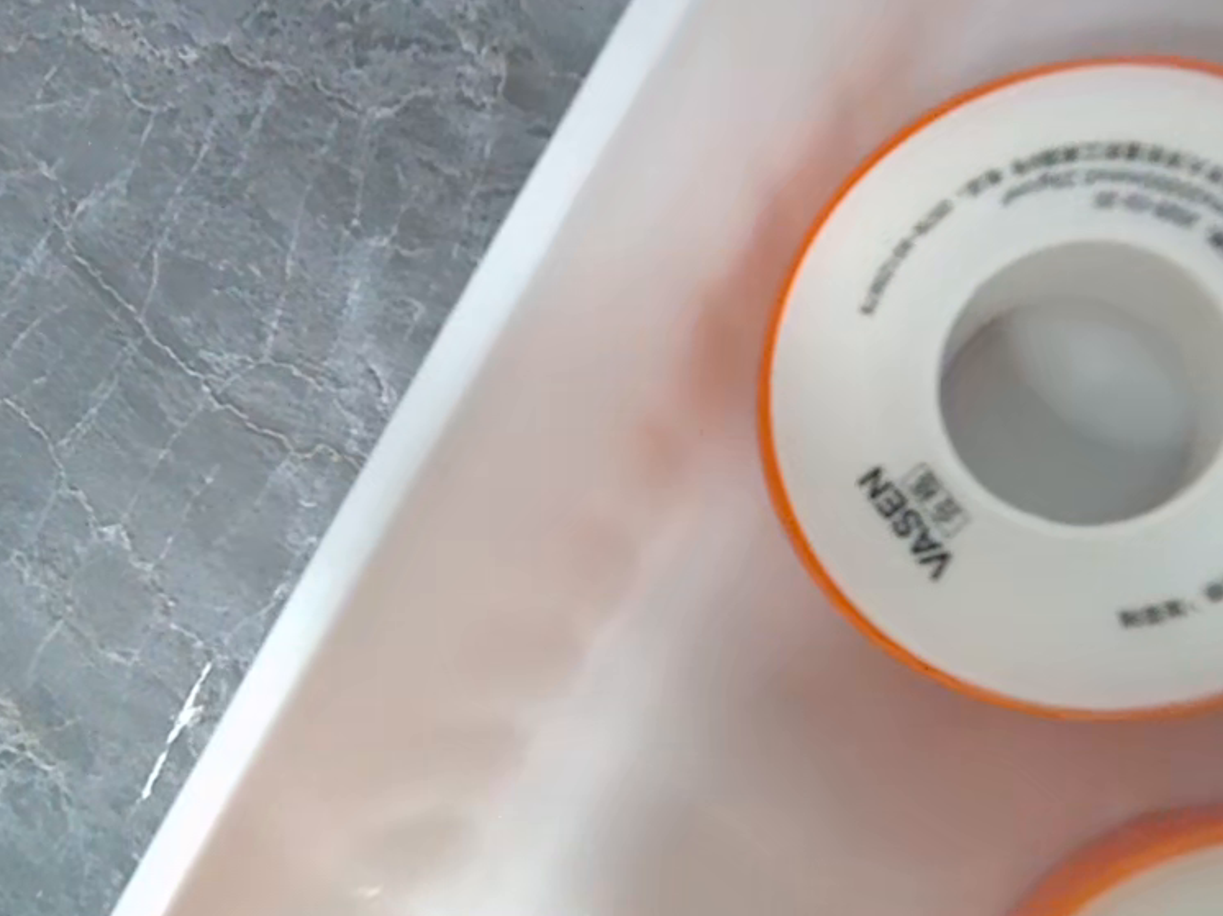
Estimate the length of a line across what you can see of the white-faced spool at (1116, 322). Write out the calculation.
Real span ≈ 6.8 cm
Edge pixels: (1116, 61), (1116, 713)
Span in pixels = 713 − 61 = 652 px
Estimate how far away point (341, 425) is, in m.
0.192
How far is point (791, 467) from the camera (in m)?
0.132
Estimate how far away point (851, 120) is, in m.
0.146
